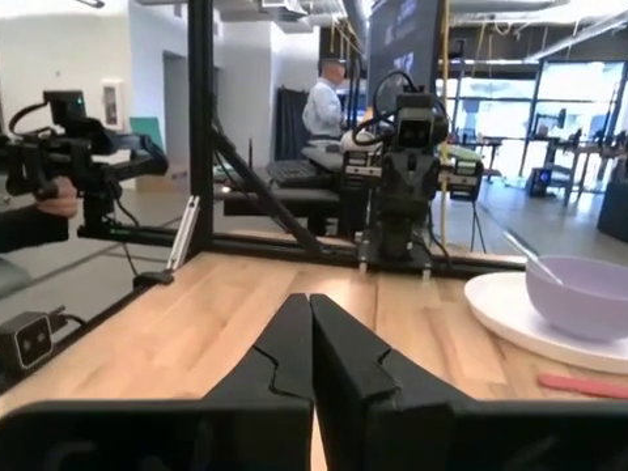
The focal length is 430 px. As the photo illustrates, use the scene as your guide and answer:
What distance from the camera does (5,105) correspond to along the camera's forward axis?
15.847 feet

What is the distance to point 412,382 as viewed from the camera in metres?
0.06

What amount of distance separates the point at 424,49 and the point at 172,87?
5153 mm

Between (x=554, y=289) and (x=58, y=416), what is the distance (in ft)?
1.91

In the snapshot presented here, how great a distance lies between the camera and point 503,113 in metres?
5.65

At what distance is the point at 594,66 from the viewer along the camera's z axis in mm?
5433

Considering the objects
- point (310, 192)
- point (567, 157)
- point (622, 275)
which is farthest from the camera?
point (567, 157)

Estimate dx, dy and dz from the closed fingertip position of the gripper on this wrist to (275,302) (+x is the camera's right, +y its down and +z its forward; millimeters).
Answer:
(-57, 77, 493)

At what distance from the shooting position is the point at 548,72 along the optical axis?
18.030 ft

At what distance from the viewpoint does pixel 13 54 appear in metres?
4.72

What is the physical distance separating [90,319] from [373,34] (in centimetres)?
133.7

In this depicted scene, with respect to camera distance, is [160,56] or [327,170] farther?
[160,56]

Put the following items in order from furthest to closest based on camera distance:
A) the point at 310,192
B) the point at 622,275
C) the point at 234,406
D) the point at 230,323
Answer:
the point at 310,192 > the point at 622,275 > the point at 230,323 > the point at 234,406

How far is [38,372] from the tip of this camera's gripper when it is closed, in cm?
41.6

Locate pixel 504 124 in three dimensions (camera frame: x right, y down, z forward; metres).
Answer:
(2.435, -1.426, 5.690)

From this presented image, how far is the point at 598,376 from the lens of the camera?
47.9 centimetres

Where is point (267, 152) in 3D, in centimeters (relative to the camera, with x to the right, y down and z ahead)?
(-67.9, -118.9, 603.9)

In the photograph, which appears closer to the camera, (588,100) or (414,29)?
(414,29)

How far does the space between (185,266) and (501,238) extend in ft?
13.49

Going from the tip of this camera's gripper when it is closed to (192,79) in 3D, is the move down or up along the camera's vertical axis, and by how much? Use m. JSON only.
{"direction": "up", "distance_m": 0.293}

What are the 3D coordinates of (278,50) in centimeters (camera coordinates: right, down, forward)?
(-50.4, -253.6, 577.5)

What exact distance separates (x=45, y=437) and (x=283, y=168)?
1381 millimetres

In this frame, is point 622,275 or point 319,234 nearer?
point 622,275

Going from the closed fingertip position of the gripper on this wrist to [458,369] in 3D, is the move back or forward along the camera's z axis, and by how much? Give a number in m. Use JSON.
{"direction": "forward", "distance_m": 0.361}

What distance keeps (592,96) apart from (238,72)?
14.735 ft

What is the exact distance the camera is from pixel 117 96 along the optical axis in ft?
16.49

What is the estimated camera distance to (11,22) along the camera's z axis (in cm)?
464.2
